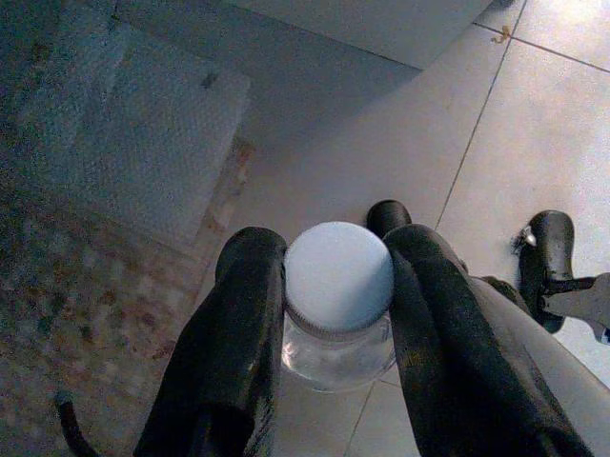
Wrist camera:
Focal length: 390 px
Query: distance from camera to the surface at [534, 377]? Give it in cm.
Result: 5.6 cm
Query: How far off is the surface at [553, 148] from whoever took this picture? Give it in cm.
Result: 59.3 cm
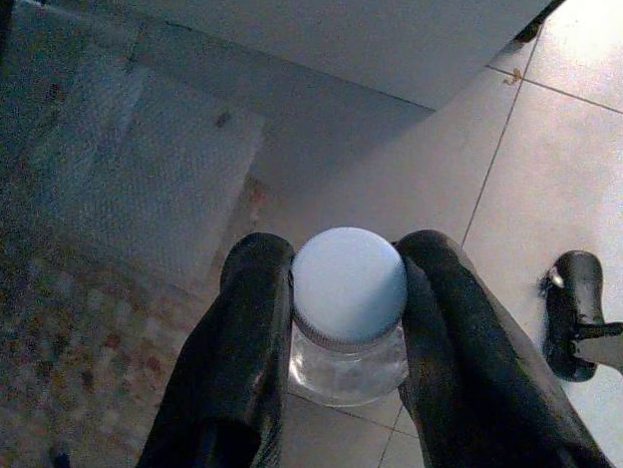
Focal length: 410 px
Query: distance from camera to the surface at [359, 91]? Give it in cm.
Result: 61.1 cm
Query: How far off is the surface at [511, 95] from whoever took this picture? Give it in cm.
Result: 60.8 cm
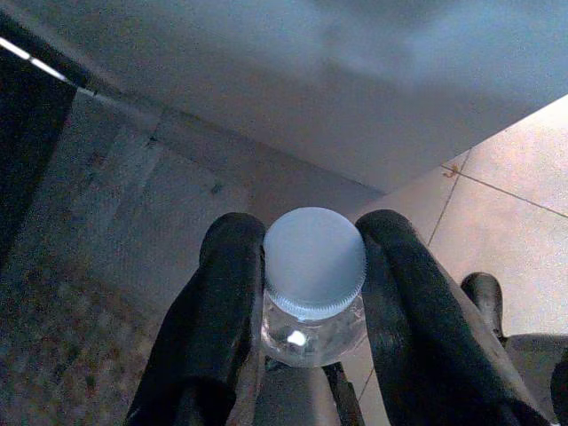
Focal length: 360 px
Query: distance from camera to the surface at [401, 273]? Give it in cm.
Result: 7.0 cm
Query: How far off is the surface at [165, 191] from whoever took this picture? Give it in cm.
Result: 72.4 cm
